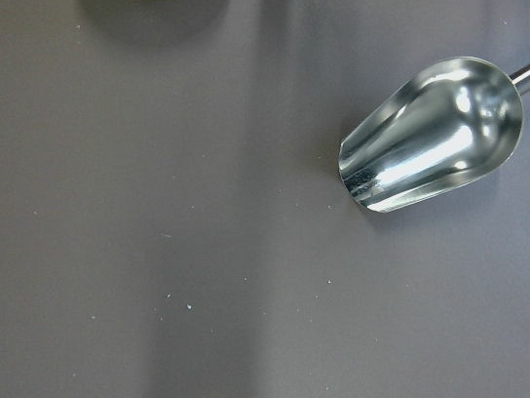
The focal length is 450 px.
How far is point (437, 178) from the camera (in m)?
0.361
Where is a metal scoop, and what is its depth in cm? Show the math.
Pixel: (449, 127)
Edges: (453, 58), (513, 148)
Size in the image = √((513 − 453)² + (148 − 58)²) = 108 px
True size ≈ 8.4 cm
Depth = focal length × true size / size in the image = 450 × 8.4 / 108 = 35.0 cm
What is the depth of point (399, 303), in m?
0.374
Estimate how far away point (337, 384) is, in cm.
36.9
